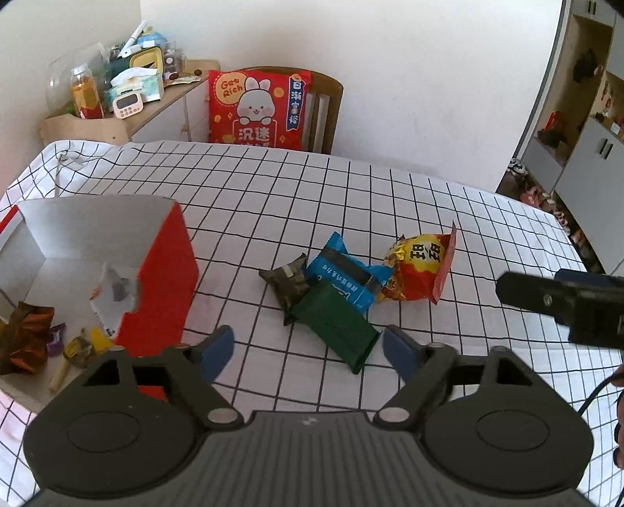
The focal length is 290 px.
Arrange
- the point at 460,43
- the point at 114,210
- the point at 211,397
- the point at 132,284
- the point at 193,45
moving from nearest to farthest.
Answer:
the point at 211,397 → the point at 114,210 → the point at 132,284 → the point at 460,43 → the point at 193,45

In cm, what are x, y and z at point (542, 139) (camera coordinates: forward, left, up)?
(193.0, -221.9, 114.4)

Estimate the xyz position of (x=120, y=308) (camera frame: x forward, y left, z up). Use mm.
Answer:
(241, 185, -48)

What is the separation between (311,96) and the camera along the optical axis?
3.071 feet

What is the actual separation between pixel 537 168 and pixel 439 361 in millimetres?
2980

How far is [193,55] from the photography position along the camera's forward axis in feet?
2.822

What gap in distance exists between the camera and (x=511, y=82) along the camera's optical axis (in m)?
0.772

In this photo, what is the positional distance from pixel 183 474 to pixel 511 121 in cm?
136.2

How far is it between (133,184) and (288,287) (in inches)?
14.11

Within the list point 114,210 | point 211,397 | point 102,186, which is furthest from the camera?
point 102,186

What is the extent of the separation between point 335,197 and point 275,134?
626 mm

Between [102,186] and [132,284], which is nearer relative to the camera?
[132,284]

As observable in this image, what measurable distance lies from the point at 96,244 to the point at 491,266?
1.769ft

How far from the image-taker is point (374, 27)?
748 mm

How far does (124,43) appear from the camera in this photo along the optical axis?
0.654m

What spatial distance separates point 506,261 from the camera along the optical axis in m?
0.380

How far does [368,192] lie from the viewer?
452mm

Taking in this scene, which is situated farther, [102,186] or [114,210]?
[102,186]

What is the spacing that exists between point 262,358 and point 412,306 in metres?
0.176

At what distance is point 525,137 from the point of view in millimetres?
2108

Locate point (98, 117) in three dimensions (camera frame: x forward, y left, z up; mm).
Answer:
(516, 519, 352)

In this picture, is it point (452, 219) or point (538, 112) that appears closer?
point (452, 219)

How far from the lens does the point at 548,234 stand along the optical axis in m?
0.441
